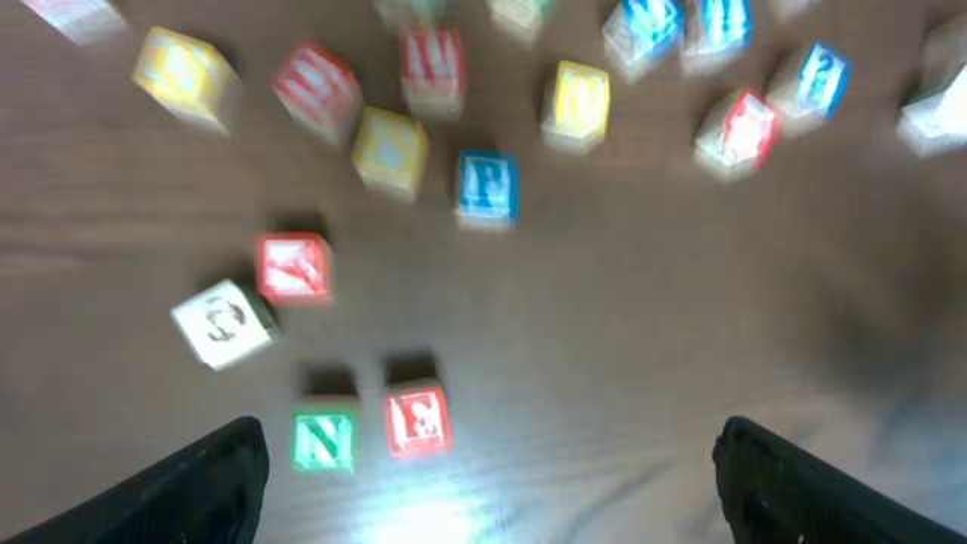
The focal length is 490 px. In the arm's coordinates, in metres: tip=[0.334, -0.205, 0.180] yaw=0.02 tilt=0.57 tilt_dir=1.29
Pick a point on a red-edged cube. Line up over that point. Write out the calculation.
Red-edged cube: pixel (417, 417)
Where the gripper would land: (422, 359)
Error right in the picture ≈ -0.003 m
Error up in the picture ≈ -0.027 m
Picture right, in the arm's axes = (cos(yaw), sin(yaw)) = (cos(0.02), sin(0.02)) = (1.000, 0.020)
Picture up, in the arm's axes = (-sin(yaw), cos(yaw)) = (-0.020, 1.000)
Move = error right × picture right + error up × picture up = -0.003 × (1.000, 0.020) + (-0.027) × (-0.020, 1.000) = (-0.002, -0.027) m
Goal = tip + move = (0.334, -0.205) + (-0.002, -0.027) = (0.332, -0.232) m
Distance to move = √((-0.002)² + (-0.027)²) = 0.027 m
Already lined up (within 0.02 m)? 0.027 ≥ 0.02, so no
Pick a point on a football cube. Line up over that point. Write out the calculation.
Football cube: pixel (390, 150)
Where the gripper would land: (422, 359)
Error right in the picture ≈ -0.020 m
Error up in the picture ≈ 0.107 m
Picture right, in the arm's axes = (cos(yaw), sin(yaw)) = (cos(0.02), sin(0.02)) = (1.000, 0.020)
Picture up, in the arm's axes = (-sin(yaw), cos(yaw)) = (-0.020, 1.000)
Move = error right × picture right + error up × picture up = -0.020 × (1.000, 0.020) + 0.107 × (-0.020, 1.000) = (-0.022, 0.107) m
Goal = tip + move = (0.334, -0.205) + (-0.022, 0.107) = (0.312, -0.098) m
Distance to move = √((-0.022)² + 0.107²) = 0.109 m
Already lined up (within 0.02 m)? 0.109 ≥ 0.02, so no
